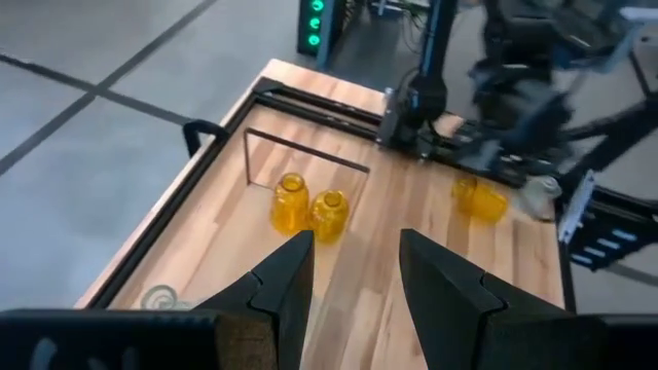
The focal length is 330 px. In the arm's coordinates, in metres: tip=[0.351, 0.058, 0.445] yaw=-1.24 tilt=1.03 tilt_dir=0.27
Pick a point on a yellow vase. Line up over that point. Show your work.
Yellow vase: at (289, 219)
Spot straight below the gripper: below the picture
Offset right in the picture ≈ -0.039 m
Offset up in the picture ≈ 0.240 m
Picture right, in the arm's axes = (cos(yaw), sin(yaw)) = (cos(-1.24), sin(-1.24)) = (0.325, -0.946)
Picture up, in the arm's axes = (-sin(yaw), cos(yaw)) = (0.946, 0.325)
Move = offset right × picture right + offset up × picture up = -0.039 × (0.325, -0.946) + 0.240 × (0.946, 0.325) = (0.214, 0.115) m
New position = tip + move = (0.351, 0.058) + (0.214, 0.115) = (0.565, 0.173) m
Distance to move = √(0.214² + 0.115²) = 0.243 m
Lined up to begin with (within 0.02 m)? 0.243 ≥ 0.02, so no
